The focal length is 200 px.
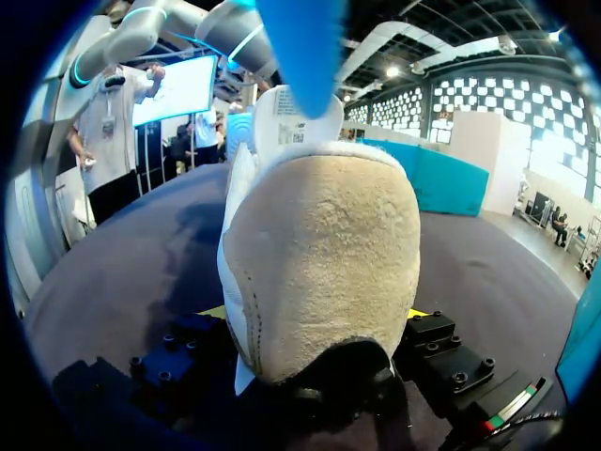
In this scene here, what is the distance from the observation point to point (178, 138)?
2.564 metres

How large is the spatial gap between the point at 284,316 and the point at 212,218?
27.3 cm

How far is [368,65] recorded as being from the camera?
4.856 m

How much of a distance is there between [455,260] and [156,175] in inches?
129.52

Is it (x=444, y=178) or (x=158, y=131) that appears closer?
(x=444, y=178)

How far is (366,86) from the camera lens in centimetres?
615.4

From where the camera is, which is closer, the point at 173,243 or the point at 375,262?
the point at 375,262

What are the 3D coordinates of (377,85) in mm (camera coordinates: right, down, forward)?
(2459, -5540, 5780)

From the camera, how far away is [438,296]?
16.2cm

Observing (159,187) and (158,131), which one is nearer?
(159,187)

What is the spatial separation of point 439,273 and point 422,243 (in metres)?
0.072

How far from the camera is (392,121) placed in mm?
6292

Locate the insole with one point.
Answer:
(288, 127)

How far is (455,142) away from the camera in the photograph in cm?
424.4

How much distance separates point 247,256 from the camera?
0.182 feet

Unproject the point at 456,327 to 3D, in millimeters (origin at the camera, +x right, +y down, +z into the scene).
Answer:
(126, 85, 124)

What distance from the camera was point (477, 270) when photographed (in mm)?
201

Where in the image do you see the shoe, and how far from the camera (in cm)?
[319,264], 5.3 cm

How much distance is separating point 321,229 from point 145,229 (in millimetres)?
317
